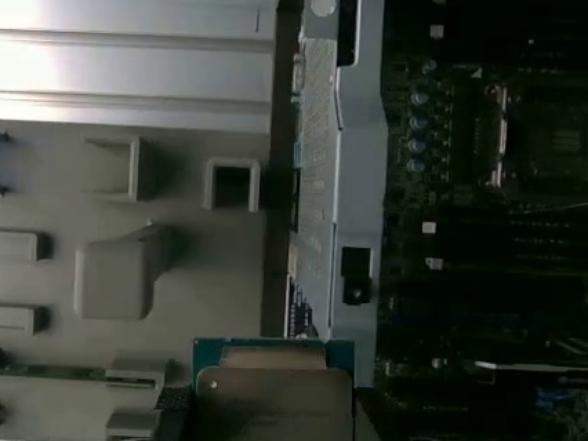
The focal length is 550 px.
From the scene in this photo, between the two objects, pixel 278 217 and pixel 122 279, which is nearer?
pixel 122 279

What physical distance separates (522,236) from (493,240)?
18mm

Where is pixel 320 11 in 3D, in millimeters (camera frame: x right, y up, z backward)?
(10, 76, -197)

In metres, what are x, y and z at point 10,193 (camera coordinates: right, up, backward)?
(-0.180, 0.017, -0.330)

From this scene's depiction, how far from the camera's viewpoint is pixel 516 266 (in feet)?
1.152

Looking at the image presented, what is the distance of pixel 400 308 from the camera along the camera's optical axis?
13.65 inches

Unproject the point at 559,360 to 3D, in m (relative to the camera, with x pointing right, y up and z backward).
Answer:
(0.133, -0.070, -0.289)

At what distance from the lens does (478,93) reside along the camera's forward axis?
0.343 metres

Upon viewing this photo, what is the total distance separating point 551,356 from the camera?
0.964ft

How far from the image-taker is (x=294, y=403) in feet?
0.483

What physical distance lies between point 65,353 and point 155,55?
0.657 ft

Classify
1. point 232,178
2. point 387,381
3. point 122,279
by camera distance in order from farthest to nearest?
point 387,381 → point 232,178 → point 122,279

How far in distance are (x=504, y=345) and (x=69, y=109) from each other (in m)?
0.295

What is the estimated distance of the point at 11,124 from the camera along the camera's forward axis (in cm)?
32.8

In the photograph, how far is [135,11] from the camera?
1.105ft

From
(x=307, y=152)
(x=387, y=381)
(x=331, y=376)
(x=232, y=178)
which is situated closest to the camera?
(x=331, y=376)

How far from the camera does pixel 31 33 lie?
1.087ft

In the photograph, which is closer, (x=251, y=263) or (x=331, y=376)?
(x=331, y=376)

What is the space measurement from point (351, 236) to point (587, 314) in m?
0.244

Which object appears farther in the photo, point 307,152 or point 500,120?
point 500,120

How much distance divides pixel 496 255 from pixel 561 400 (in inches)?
3.95

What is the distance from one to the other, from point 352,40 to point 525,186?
0.641 feet

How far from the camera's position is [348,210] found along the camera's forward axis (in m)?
0.187
